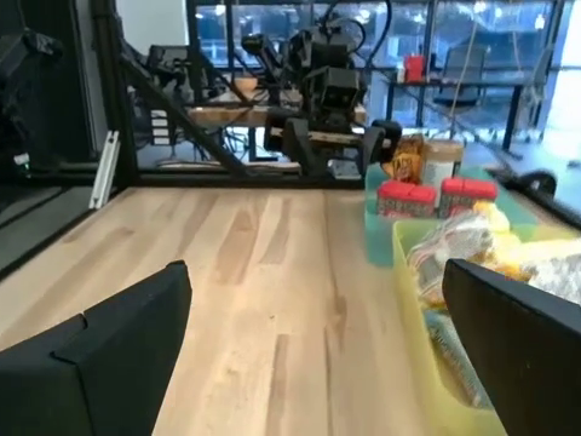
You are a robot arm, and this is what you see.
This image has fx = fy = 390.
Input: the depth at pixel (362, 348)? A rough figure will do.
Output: 34 cm.
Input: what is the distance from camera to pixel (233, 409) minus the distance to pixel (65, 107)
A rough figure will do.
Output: -319 cm.
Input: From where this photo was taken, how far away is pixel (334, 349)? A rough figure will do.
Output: 34 cm.
